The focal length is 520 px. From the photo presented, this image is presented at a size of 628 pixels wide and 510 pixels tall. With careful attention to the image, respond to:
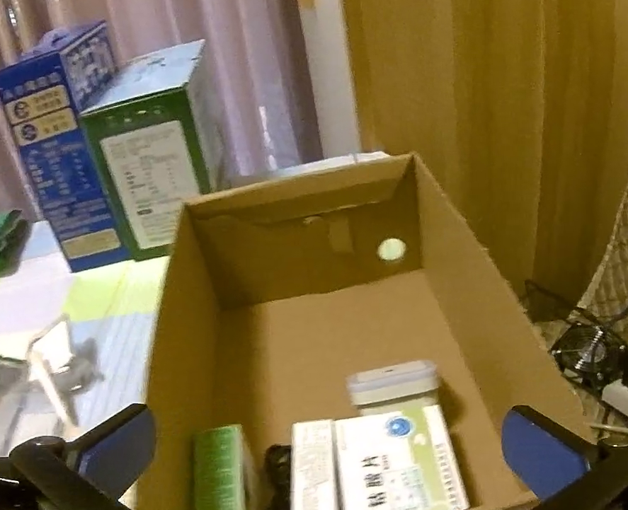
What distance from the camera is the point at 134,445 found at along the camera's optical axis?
0.107m

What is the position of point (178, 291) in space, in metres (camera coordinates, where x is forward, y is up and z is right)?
(0.390, -0.026, -0.101)

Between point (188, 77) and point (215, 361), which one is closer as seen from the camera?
point (215, 361)

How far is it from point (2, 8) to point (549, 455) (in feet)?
5.468

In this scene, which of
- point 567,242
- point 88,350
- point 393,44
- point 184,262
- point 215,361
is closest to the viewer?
point 184,262

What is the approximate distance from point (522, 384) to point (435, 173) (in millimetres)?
566

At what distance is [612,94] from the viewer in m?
0.760

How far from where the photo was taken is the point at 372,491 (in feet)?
0.957

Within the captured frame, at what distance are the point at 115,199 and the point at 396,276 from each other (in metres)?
0.330

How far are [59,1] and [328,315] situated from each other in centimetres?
132.9

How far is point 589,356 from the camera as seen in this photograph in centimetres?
74.6

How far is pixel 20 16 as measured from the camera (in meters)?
1.253

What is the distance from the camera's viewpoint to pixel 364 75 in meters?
0.713

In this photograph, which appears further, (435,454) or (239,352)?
(239,352)

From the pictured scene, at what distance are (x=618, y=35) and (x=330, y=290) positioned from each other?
641 mm

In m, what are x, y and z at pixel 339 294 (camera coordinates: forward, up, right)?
(0.519, -0.039, 0.025)

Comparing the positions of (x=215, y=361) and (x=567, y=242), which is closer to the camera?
(x=215, y=361)

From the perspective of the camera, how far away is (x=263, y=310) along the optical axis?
517 mm

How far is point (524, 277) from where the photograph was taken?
37.01 inches

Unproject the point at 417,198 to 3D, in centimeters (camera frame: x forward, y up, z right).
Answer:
(47.8, 5.2, 9.4)

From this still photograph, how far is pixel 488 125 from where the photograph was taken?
773 mm

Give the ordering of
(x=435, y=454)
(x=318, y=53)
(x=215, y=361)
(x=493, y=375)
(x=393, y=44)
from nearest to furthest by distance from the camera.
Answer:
(x=435, y=454), (x=493, y=375), (x=215, y=361), (x=393, y=44), (x=318, y=53)

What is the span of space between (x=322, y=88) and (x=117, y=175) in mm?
749
